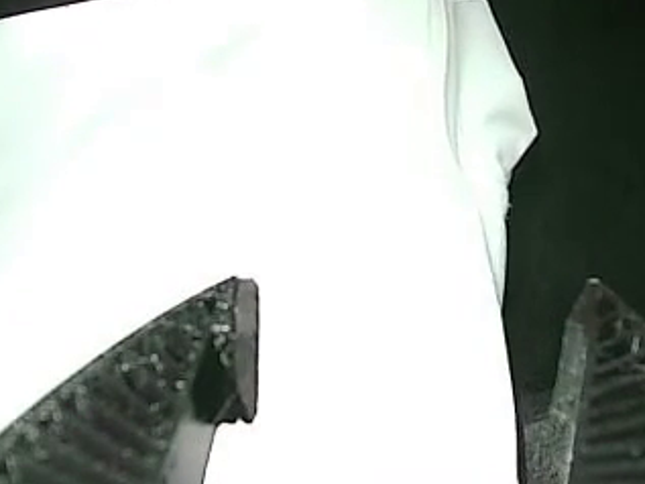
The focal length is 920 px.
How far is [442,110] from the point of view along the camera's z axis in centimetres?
25.4

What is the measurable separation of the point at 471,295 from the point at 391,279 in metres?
0.022

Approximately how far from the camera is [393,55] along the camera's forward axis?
0.832ft

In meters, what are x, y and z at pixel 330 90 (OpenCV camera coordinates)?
(0.002, -0.042, 0.252)

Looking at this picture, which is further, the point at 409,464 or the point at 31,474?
the point at 409,464

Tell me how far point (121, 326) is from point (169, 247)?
0.024 meters

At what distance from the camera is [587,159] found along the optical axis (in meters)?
0.274

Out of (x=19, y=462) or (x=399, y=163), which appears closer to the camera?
(x=19, y=462)

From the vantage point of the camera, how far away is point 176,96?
25.0 cm

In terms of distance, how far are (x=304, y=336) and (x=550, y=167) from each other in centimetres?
8.9

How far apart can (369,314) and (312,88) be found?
2.49 inches

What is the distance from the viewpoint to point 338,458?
243 mm

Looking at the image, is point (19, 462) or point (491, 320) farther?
point (491, 320)

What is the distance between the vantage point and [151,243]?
0.810 ft

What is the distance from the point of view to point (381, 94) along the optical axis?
0.830 feet

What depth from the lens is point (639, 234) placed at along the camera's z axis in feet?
0.903

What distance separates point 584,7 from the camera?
27.6cm

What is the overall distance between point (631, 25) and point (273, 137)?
0.379ft

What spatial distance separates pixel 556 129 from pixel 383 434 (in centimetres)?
10.2

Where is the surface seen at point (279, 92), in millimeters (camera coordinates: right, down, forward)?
(-12, -41, 252)

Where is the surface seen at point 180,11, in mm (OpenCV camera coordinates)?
(-40, -64, 252)
